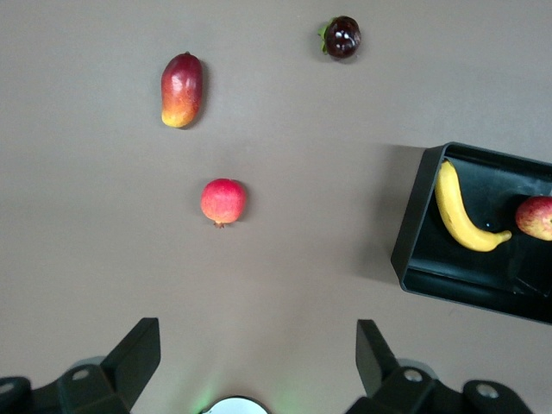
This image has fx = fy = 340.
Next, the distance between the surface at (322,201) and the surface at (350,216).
approximately 2.4 inches

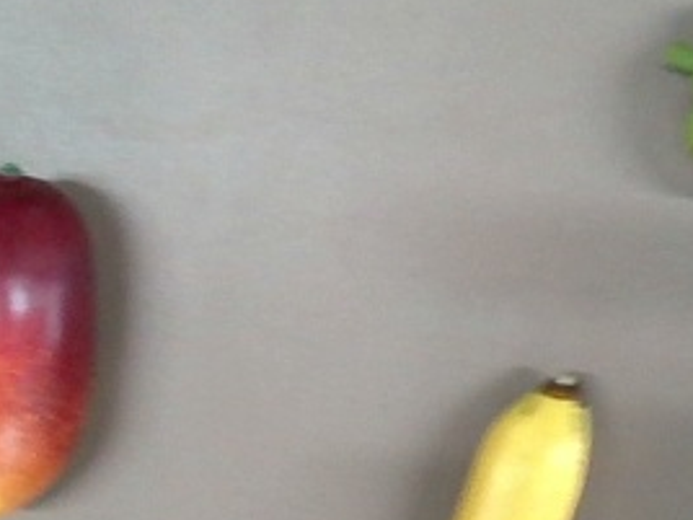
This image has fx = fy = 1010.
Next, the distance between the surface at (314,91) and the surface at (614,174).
approximately 4.2 inches

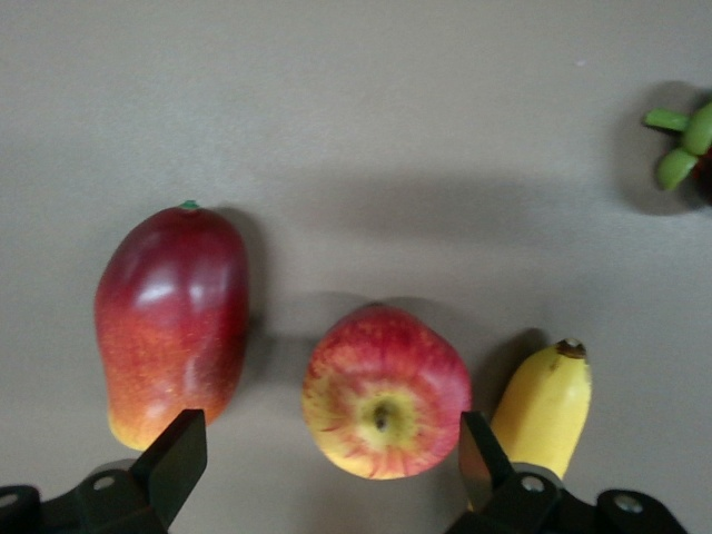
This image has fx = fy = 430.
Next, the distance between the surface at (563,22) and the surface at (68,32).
approximately 9.3 inches

